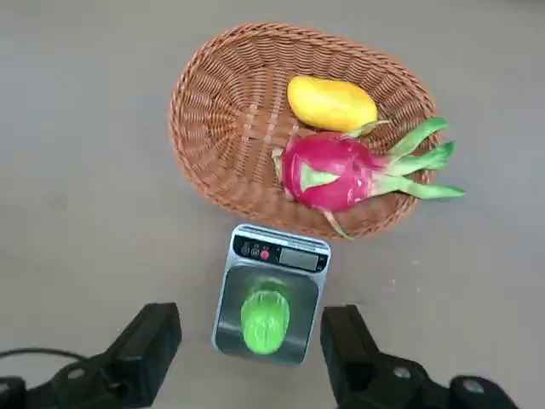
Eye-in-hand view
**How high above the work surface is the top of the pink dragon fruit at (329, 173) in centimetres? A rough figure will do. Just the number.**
13

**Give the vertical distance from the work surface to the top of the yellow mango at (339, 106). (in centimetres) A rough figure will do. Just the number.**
7

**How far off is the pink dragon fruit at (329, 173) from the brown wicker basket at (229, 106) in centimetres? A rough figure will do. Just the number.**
20

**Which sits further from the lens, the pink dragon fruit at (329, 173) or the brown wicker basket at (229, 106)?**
brown wicker basket

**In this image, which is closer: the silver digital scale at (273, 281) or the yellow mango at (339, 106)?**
yellow mango

